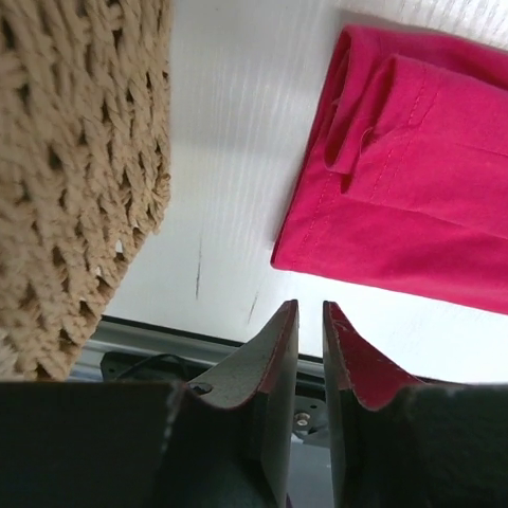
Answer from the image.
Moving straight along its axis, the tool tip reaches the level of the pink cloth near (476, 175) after 6.6 centimetres.
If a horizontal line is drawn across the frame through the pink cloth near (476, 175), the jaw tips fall below it.
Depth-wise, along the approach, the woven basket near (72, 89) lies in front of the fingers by 2.5 centimetres.
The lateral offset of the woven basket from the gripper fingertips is 6.4 centimetres left.
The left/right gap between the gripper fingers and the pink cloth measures 7.5 centimetres right.
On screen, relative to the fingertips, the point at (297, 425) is lower.
